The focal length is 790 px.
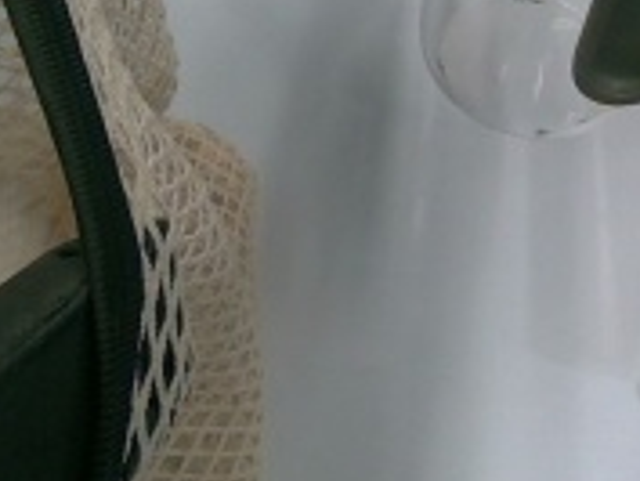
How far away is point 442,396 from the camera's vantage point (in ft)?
0.788

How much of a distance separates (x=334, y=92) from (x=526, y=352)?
124 mm

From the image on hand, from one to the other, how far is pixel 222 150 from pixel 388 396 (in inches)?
3.81

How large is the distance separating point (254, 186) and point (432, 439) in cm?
10.4

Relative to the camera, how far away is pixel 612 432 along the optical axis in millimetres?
232

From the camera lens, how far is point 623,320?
0.251 meters

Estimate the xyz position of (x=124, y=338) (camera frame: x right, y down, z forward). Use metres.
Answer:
(-0.019, 0.010, 0.085)

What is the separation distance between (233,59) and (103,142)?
237 millimetres

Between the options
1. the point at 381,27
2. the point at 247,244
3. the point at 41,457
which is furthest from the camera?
the point at 381,27

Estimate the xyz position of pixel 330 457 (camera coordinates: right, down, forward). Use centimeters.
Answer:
(0.4, 6.2, 23.3)

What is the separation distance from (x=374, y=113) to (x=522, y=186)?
0.063 metres

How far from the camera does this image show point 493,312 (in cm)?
25.4

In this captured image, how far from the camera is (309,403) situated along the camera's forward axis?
0.241m

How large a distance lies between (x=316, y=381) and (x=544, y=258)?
0.287 feet

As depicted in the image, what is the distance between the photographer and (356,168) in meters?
0.285

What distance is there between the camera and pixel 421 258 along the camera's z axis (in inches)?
10.45

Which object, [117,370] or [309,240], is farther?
[309,240]

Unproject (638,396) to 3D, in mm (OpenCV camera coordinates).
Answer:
(100, 50, 237)

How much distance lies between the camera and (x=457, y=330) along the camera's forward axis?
0.825 ft

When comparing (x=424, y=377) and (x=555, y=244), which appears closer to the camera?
(x=424, y=377)

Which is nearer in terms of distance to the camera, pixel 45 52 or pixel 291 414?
pixel 45 52

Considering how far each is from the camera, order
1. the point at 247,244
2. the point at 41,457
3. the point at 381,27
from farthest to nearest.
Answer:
1. the point at 381,27
2. the point at 247,244
3. the point at 41,457

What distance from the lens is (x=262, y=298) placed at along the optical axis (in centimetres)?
26.0
